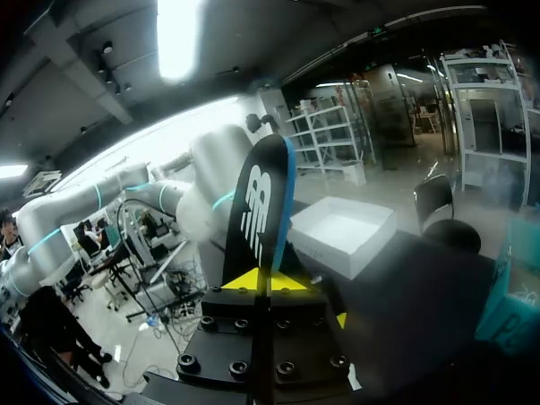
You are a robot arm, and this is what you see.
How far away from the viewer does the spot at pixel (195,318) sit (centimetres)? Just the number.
142
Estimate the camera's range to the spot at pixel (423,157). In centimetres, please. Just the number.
308
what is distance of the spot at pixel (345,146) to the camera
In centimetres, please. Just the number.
397
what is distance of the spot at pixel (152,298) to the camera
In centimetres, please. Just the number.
152
